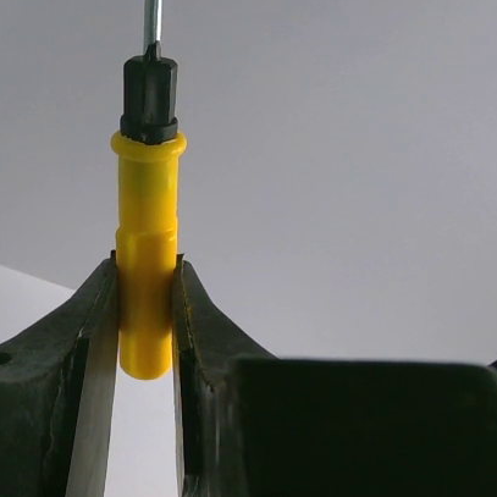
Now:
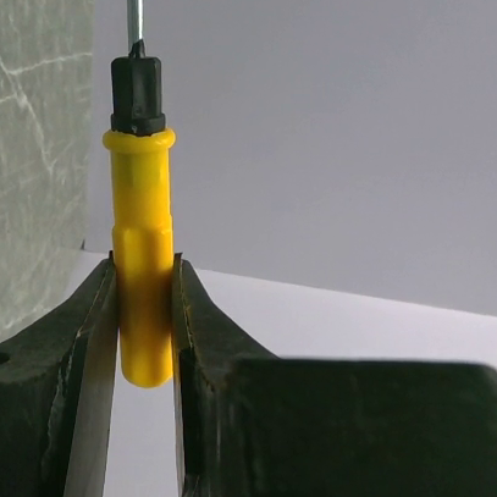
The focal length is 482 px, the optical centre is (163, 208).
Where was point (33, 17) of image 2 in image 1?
out of view
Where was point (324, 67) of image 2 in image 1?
[194, 114]
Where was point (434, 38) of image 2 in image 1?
[286, 118]
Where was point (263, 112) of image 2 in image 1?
hidden
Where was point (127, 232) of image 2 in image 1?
moved
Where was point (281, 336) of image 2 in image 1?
hidden
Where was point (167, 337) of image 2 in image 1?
moved
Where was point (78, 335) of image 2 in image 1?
on the gripper
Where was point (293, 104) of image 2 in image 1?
hidden
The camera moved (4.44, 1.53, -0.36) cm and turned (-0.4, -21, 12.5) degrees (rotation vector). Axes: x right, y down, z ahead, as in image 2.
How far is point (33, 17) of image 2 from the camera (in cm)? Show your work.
Same point in image 1: out of view, so can't triangulate
Depth ~ 41.1 cm
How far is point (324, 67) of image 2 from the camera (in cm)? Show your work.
Same point in image 1: (194, 114)
Lens distortion: small
Corrected for the turn = (194, 114) rotated by (0.4, 21, -12.5) degrees = (358, 77)
Disparity in x = 358 - 324 = 34 px
Pixels from centre = 358 - 163 = 195 px
Depth = (focal length * move right - pixels from centre * move ahead) / disparity = (482 * 4.44 - 195 * (-0.36)) / 34 = (2140.08 - (-70.2)) / 34 = 2210.28 / 34 = 65.0 cm
